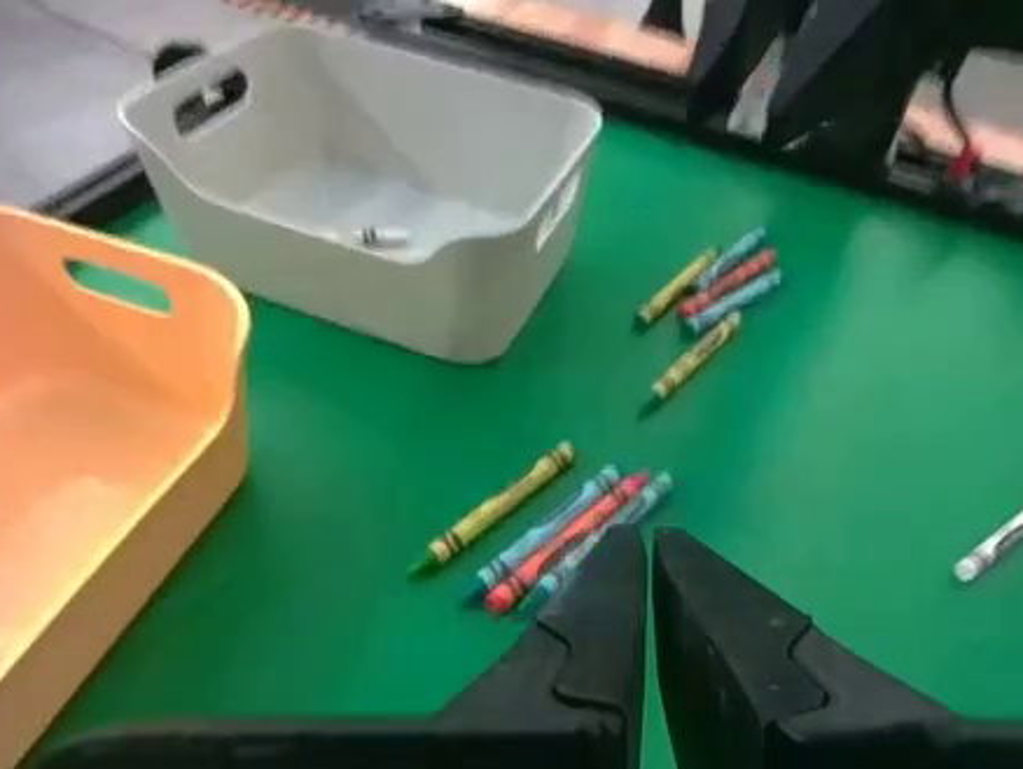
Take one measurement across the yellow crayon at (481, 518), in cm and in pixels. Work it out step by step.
Physical span ≈ 8.5 cm
Edges: (412, 573), (570, 449)
Span in pixels = √((570 − 412)² + (573 − 449)²) = 201 px
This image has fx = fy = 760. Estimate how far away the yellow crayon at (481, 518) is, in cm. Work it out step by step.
Distance from the camera = focal length × physical span / span in pixels = 760 × 8.5 / 201 = 32.1 cm
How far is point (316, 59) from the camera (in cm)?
41.5
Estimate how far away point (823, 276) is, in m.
0.448
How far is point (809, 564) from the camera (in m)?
0.312
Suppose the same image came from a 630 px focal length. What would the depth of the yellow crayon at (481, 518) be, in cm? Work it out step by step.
Distance from the camera = focal length × physical span / span in pixels = 630 × 8.5 / 201 = 26.6 cm
